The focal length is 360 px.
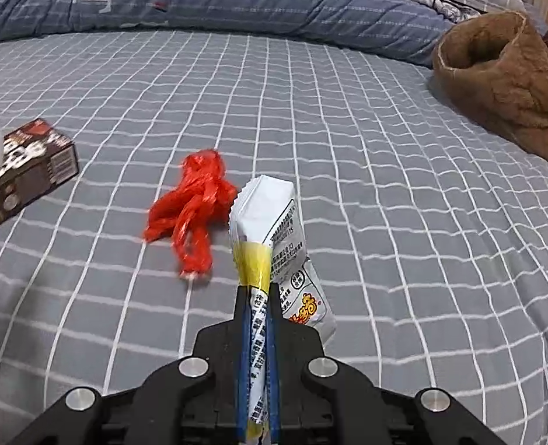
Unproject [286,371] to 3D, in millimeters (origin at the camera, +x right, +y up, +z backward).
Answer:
(3, -36, -81)

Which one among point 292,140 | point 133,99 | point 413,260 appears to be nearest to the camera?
point 413,260

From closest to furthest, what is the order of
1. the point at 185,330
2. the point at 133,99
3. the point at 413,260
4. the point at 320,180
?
the point at 185,330, the point at 413,260, the point at 320,180, the point at 133,99

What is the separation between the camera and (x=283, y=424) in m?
0.066

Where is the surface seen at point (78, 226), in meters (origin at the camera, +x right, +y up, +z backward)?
(-0.193, -0.005, -0.319)

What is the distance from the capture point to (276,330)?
0.095 metres

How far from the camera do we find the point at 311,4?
78.1 centimetres

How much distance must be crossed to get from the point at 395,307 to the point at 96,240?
0.281 m

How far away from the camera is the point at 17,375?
0.665 feet

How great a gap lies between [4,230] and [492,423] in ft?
1.596

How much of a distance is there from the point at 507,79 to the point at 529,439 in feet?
1.955

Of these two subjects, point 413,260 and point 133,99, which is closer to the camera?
point 413,260

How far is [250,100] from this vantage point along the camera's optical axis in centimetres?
56.3

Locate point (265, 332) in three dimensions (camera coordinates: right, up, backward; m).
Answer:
(-0.002, -0.031, -0.098)

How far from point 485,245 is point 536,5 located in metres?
1.278

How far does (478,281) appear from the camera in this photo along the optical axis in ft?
1.077

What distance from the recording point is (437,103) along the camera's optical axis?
0.682 metres

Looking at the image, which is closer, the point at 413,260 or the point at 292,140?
the point at 413,260

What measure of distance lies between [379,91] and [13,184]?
656 millimetres

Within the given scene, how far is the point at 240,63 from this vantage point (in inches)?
27.35

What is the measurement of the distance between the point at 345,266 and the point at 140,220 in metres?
0.200

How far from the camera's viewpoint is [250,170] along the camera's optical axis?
1.351 ft

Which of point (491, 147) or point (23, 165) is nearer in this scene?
point (23, 165)
